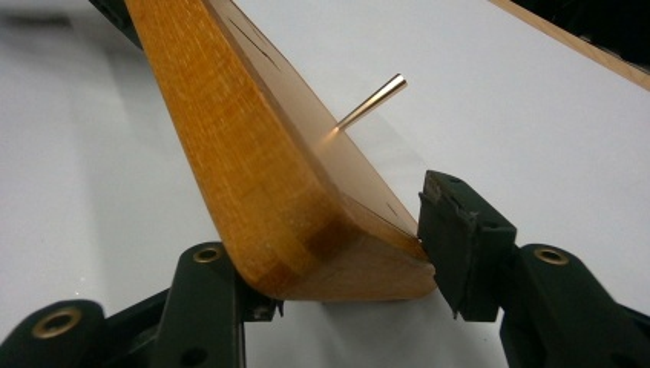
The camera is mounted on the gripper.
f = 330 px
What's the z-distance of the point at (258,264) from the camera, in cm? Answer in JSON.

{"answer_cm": 6.0}

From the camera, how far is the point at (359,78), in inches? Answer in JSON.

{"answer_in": 9.5}

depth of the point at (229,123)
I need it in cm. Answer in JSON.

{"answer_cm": 6.9}

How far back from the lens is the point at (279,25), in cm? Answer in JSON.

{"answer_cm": 27.8}

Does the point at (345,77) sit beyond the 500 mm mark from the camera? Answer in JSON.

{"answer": false}

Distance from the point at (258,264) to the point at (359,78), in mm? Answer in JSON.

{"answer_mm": 207}

